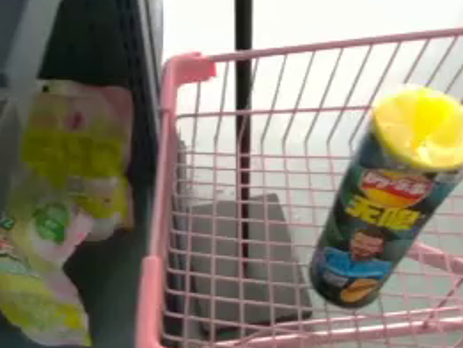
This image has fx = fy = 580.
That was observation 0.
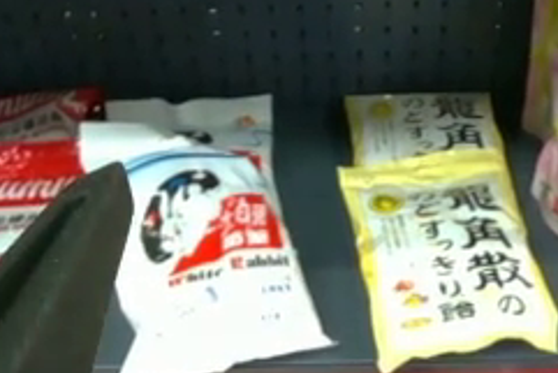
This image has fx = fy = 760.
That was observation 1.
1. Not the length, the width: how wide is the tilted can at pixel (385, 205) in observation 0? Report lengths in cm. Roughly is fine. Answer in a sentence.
The tilted can at pixel (385, 205) in observation 0 is roughly 7 centimeters across.
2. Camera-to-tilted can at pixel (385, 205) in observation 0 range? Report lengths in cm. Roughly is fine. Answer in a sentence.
The tilted can at pixel (385, 205) in observation 0 lies at roughly 41 centimeters from the camera.
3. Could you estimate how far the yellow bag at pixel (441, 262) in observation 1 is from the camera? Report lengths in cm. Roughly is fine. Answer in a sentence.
The range from the camera to the yellow bag at pixel (441, 262) in observation 1 is 54 centimeters.
